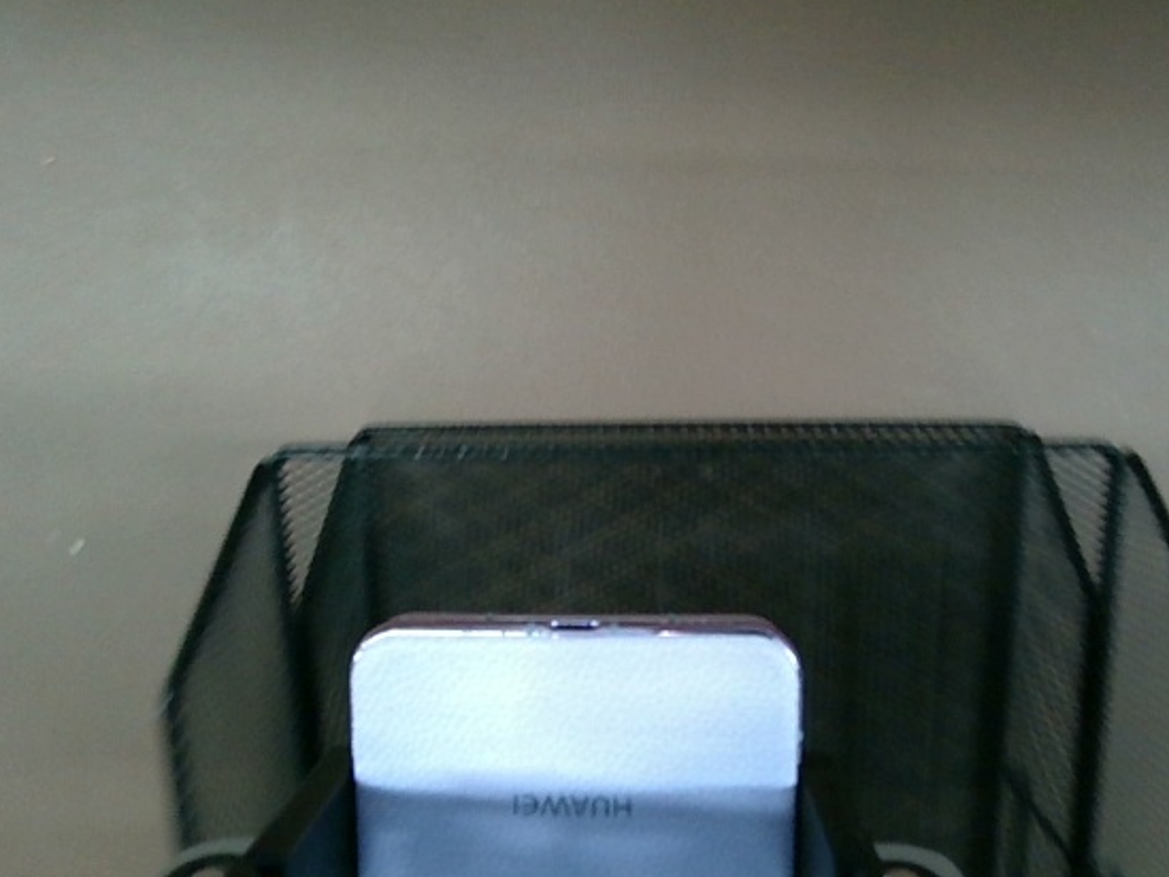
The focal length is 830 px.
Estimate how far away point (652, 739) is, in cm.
14.2
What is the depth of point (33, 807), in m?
0.318
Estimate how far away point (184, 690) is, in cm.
18.1
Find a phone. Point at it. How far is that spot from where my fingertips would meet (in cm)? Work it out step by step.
Where the fingertips would meet: at (587, 782), depth ≈ 16.4 cm
Phone: at (578, 782), depth ≈ 14.3 cm
Ahead = object depth - fingertip depth = 14.3 - 16.4 = -2.1 cm
Right of the fingertips ≈ 0.0 cm
Down from the fingertips ≈ -0.8 cm
Total distance = sqrt(ahead^2 + right^2 + down^2) = sqrt((-2.1)^2 + 0.0^2 + (-0.8)^2) = 2.2 cm
